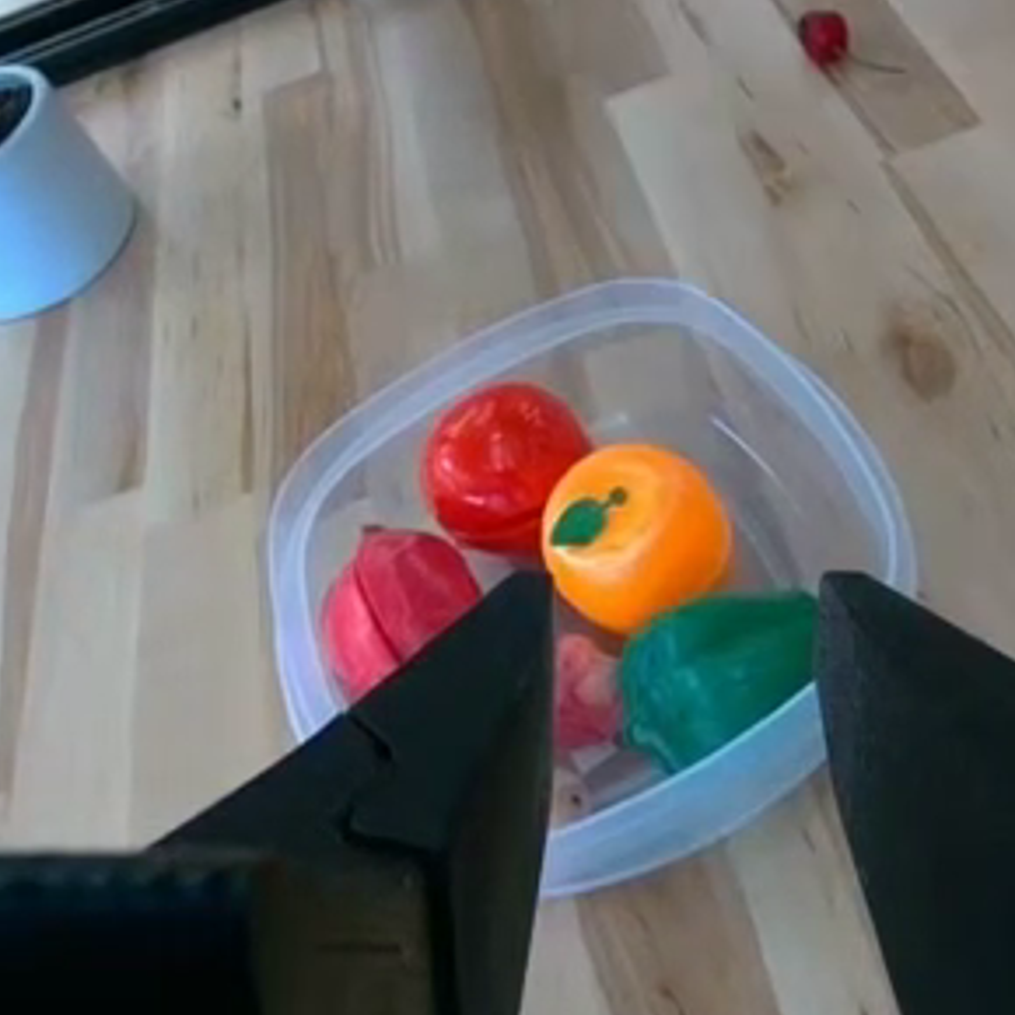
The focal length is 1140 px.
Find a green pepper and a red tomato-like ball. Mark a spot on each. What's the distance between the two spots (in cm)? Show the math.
Green pepper: pixel (715, 666), depth ≈ 26.8 cm
Red tomato-like ball: pixel (505, 446), depth ≈ 32.6 cm
Difference in the image plane ≈ 7.5 cm
Depth difference = 32.6 - 26.8 = 5.8 cm
Straight-line distance = √(difference in the image plane² + depth difference²) = √(7.5² + 5.8²) = 9.5 cm
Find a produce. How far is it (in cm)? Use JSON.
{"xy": [638, 540], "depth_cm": 29.2}
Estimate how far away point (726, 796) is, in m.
0.275
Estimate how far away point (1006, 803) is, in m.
0.068
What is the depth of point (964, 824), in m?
0.074
